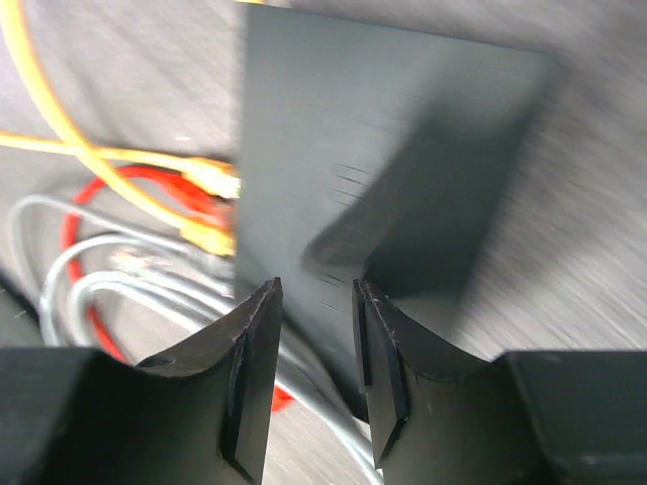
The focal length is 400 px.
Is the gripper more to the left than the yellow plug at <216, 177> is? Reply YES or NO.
NO
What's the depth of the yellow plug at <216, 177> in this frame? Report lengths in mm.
About 178 mm
